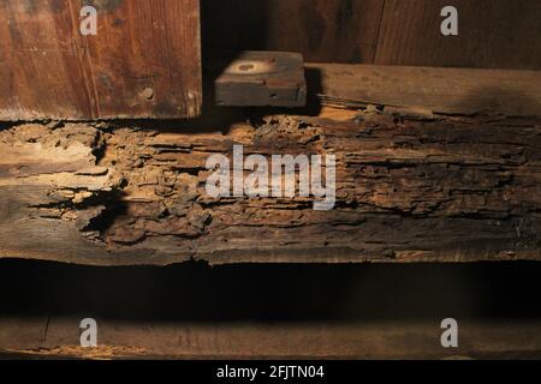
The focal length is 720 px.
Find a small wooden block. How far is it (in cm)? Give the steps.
Pixel: (262, 81)
Edges: (214, 84), (303, 77)
Apparent span = √((303 - 214)² + (84 - 77)²) = 89 px
Real span ≈ 8.5 cm
Depth = focal length × real span / apparent span = 720 × 8.5 / 89 = 68.8 cm
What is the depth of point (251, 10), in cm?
77.0
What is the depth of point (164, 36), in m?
0.64
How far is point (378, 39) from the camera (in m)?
0.79
